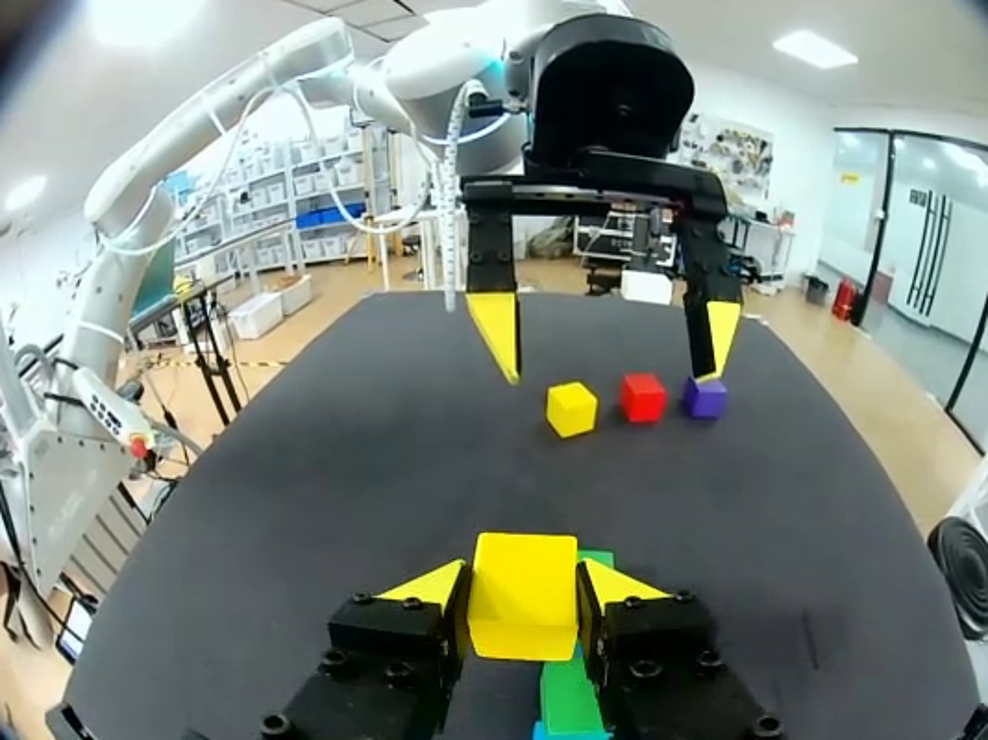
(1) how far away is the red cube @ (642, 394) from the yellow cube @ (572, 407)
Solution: about 0.066 m
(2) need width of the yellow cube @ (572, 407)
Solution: about 0.041 m
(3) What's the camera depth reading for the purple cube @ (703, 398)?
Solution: about 0.338 m
